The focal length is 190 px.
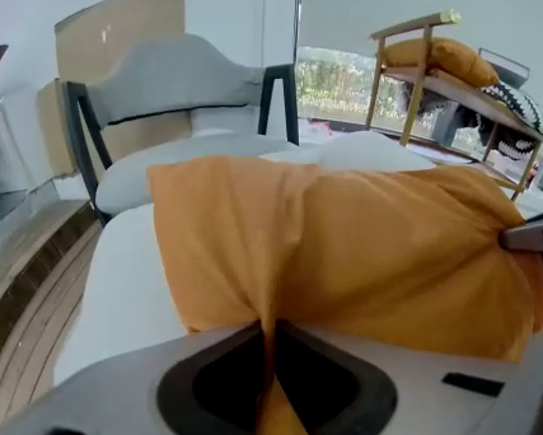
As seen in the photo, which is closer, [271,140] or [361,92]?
[271,140]

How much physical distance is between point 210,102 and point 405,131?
57.6 cm

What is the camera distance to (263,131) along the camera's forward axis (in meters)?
0.599

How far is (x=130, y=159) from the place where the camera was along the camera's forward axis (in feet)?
1.218

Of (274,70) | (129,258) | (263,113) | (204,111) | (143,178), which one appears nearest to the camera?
(129,258)

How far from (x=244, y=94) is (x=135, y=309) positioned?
608 mm

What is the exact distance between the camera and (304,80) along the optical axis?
0.785 meters

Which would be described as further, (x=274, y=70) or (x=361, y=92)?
(x=361, y=92)

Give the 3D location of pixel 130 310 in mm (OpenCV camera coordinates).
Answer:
(-171, 111, 184)

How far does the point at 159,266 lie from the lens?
0.694 feet

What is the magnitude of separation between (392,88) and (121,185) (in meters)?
0.997

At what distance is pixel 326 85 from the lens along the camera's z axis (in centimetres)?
79.5

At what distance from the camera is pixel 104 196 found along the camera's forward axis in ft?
0.817

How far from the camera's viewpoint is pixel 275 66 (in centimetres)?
44.3

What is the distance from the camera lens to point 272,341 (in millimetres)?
89

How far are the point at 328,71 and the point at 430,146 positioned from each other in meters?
0.556

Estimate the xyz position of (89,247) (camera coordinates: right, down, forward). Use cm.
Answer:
(-72.6, 10.9, 58.5)
